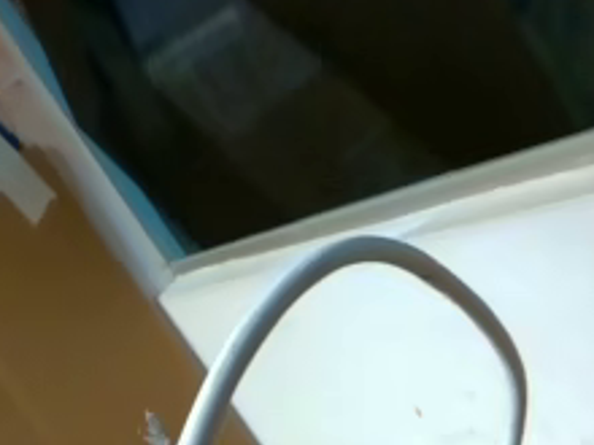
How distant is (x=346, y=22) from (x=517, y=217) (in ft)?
2.43

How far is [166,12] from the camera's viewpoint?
3.836 ft

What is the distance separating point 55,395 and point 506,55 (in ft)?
3.06

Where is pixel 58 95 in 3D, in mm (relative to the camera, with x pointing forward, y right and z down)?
(1122, -315, -168)

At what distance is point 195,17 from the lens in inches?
46.94

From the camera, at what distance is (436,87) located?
1.42 metres

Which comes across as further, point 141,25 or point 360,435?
point 141,25

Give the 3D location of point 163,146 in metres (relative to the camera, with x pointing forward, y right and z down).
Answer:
(1.133, -0.176, -0.099)

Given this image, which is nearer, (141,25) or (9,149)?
(9,149)

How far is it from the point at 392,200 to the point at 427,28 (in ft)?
2.33

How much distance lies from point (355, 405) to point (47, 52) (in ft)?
1.95

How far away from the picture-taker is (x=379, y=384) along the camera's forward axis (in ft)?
3.01

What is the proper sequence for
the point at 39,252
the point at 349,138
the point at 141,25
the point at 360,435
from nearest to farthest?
the point at 360,435
the point at 39,252
the point at 141,25
the point at 349,138

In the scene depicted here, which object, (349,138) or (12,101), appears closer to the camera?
(12,101)

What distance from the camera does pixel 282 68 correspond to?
125.5 cm

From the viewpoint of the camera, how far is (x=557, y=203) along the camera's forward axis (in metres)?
0.64

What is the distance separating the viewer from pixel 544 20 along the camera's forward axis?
1598 mm

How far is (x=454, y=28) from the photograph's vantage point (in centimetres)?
147.0

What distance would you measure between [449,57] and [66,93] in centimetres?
63.2

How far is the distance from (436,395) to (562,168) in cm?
30.4

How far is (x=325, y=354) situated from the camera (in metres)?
0.95

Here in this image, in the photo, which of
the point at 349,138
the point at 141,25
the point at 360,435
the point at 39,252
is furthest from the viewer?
the point at 349,138

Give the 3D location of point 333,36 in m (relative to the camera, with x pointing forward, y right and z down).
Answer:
(1.322, 0.048, -0.275)
